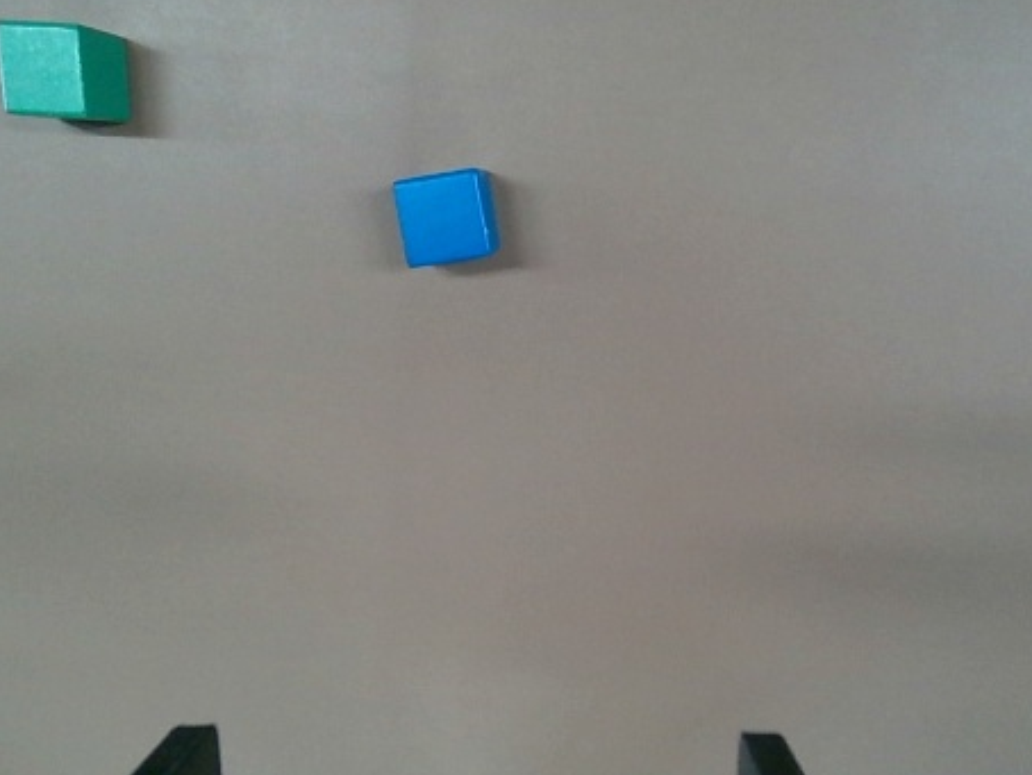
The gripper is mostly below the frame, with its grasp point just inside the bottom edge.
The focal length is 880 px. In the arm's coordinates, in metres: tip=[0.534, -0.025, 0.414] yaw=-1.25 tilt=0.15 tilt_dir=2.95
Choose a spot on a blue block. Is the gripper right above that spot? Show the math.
Blue block: at (446, 210)
Spot straight below the gripper: (571, 364)
Error right in the image ~ -0.068 m
Error up in the image ~ 0.097 m
Image right, in the arm's axes = (cos(yaw), sin(yaw)) = (cos(-1.25), sin(-1.25)) = (0.315, -0.949)
Image up, in the arm's axes = (-sin(yaw), cos(yaw)) = (0.949, 0.315)
Move = error right * image right + error up * image up = -0.068 * (0.315, -0.949) + 0.097 * (0.949, 0.315) = (0.071, 0.095) m
Target = tip + move = (0.534, -0.025) + (0.071, 0.095) = (0.605, 0.070) m
Length of the move = sqrt(0.071**2 + 0.095**2) = 0.119 m
Lined up (within 0.02 m)? 0.119 >= 0.02, so no
